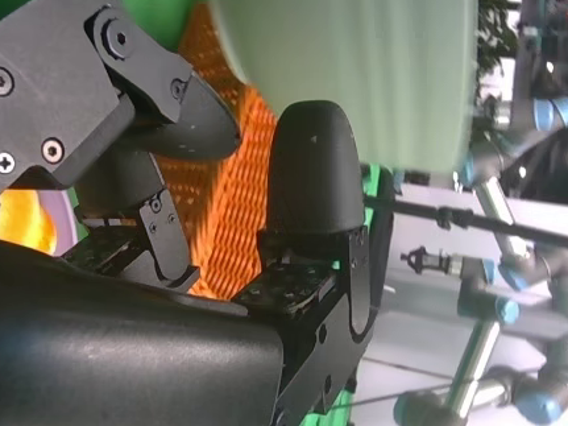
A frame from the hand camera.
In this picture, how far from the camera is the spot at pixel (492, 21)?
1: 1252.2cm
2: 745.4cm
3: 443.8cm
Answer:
3
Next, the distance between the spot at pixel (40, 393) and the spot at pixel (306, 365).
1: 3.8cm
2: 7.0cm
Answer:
2
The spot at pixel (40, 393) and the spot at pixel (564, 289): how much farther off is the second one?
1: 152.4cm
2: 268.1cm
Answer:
1
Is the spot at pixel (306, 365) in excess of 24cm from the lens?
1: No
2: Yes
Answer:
1
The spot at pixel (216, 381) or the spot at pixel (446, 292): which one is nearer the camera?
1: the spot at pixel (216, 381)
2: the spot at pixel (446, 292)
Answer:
1
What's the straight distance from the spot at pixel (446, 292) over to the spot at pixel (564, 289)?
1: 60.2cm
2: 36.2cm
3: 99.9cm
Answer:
2
